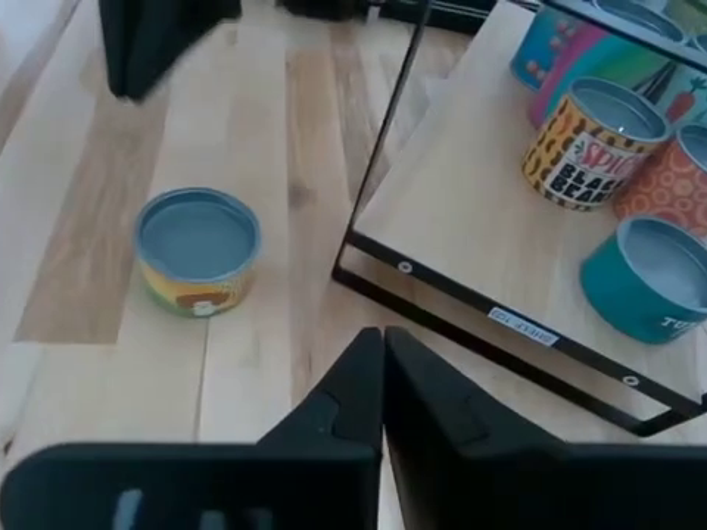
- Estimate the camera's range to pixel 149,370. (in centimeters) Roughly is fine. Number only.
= 24
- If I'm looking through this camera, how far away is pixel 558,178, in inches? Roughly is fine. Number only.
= 12
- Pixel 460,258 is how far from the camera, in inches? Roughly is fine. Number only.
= 11
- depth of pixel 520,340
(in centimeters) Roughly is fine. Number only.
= 30
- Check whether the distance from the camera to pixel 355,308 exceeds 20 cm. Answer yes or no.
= yes
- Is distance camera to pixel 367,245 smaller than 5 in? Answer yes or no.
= no
